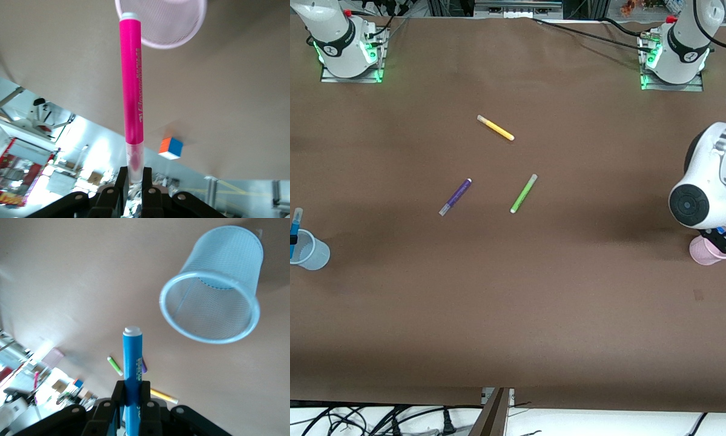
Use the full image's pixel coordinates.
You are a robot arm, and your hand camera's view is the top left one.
depth order the pink cup @ (172, 27) vs the pink marker @ (131, 86) - farther	the pink cup
Euclidean the pink marker @ (131, 86)–the pink cup @ (172, 27)	13.6 centimetres
pixel (102, 206) or pixel (227, 151) nearer camera	pixel (102, 206)
point-to-point distance pixel (92, 99)–pixel (102, 206)	51.3 centimetres
deeper of pixel (265, 122) and pixel (259, 25)	pixel (265, 122)
pixel (259, 25) distance from pixel (227, 151)	48.2 centimetres
Euclidean pixel (11, 39)–pixel (265, 122)	64.5 centimetres
distance from camera to pixel (92, 99)	57.6 centimetres
